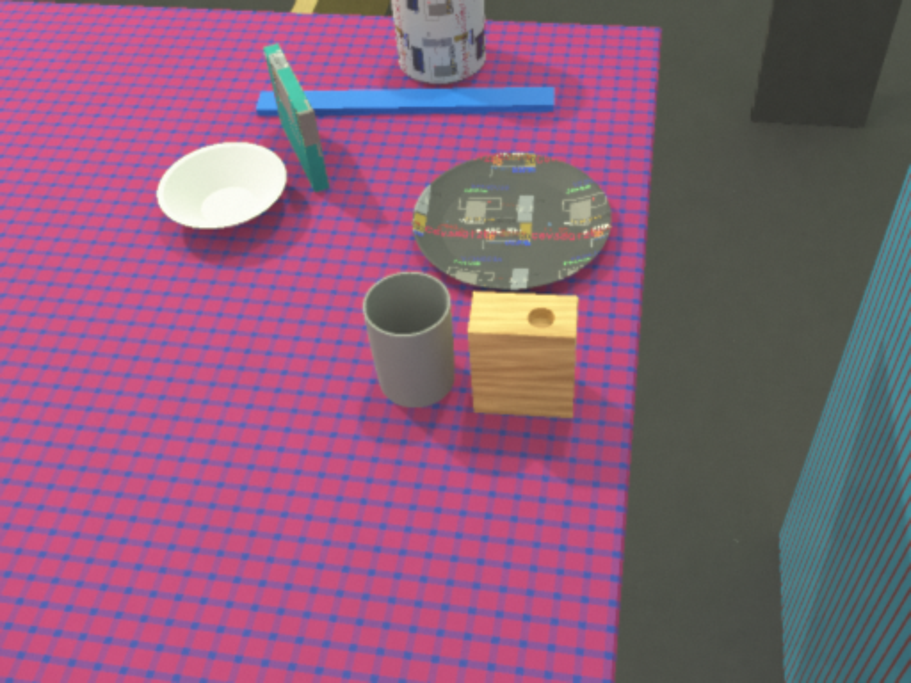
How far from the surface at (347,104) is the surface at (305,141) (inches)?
4 inches

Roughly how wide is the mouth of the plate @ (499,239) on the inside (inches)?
5 inches

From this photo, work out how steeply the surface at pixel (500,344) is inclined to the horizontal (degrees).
90 degrees

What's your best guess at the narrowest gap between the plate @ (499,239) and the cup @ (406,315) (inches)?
2 inches

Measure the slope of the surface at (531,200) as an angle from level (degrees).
0 degrees

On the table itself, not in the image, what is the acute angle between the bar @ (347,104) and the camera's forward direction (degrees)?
83 degrees

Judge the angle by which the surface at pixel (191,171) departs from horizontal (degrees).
43 degrees

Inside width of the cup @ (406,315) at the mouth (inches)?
2 inches

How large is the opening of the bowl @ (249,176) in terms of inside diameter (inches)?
3 inches

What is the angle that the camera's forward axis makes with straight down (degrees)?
41 degrees

